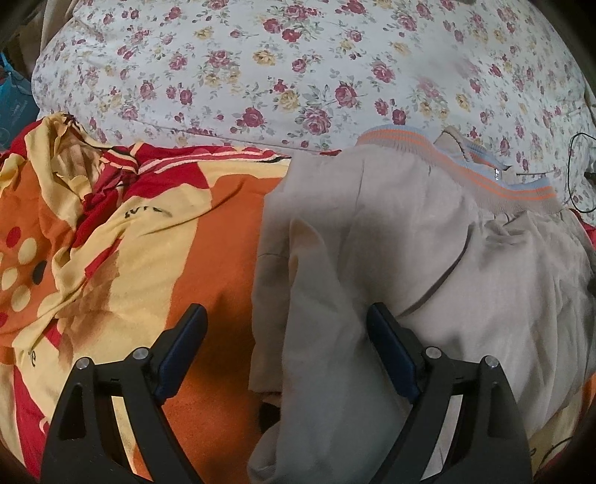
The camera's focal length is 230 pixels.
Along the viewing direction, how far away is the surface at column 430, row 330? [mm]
About 92 millimetres.
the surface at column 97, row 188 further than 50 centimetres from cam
no
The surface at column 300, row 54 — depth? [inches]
Close to 7.9 inches.
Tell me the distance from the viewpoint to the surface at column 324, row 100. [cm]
22.2 centimetres from the camera.
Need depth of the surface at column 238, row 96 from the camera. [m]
I'd say 0.228 metres.
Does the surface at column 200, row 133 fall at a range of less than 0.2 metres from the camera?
no
